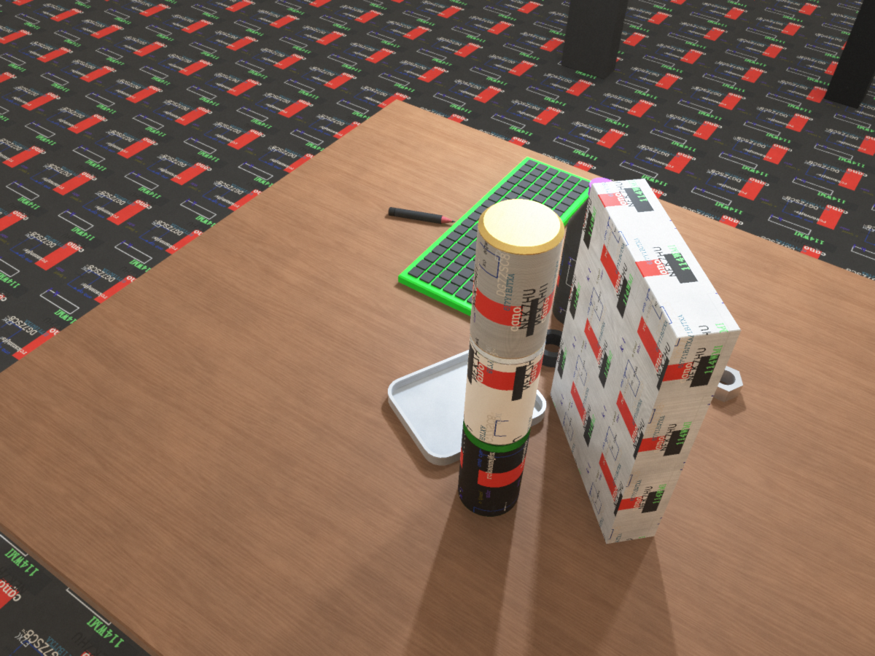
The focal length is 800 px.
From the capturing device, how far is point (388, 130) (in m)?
1.372

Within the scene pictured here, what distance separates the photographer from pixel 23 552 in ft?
5.287

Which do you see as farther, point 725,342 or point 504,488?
point 504,488

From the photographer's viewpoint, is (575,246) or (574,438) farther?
(575,246)

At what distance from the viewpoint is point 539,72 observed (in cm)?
306.8

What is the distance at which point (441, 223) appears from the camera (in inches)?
46.94

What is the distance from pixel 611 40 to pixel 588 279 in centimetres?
241.6

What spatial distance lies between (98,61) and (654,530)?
9.647 ft

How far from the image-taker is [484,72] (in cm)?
305.7

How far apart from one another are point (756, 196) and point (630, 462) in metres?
2.057

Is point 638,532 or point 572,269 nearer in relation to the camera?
point 638,532

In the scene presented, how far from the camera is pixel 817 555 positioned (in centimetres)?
82.5

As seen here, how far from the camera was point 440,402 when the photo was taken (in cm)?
95.0

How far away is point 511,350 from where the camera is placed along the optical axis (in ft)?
2.172

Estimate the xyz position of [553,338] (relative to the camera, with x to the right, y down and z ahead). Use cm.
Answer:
(14.7, 1.3, 101.9)

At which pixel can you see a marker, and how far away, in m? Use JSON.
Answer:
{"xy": [418, 216], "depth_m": 1.190}

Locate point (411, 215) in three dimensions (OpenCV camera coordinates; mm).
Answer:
(-38, -167, 1192)
